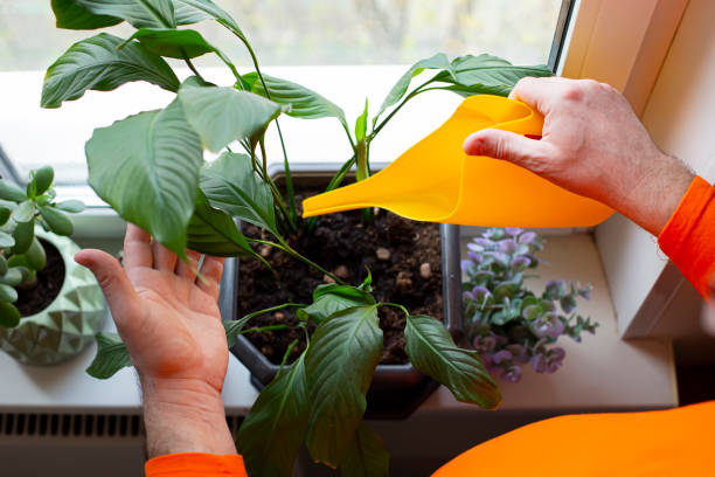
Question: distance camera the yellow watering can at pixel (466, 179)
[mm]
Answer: Roughly 857 mm from the viewpoint.

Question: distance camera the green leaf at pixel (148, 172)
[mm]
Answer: Roughly 711 mm from the viewpoint.

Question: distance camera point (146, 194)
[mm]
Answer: Roughly 702 mm from the viewpoint.

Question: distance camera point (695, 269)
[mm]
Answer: Roughly 859 mm from the viewpoint.

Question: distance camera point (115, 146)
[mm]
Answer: Roughly 744 mm from the viewpoint.

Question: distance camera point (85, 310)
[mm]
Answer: Roughly 1131 mm from the viewpoint.

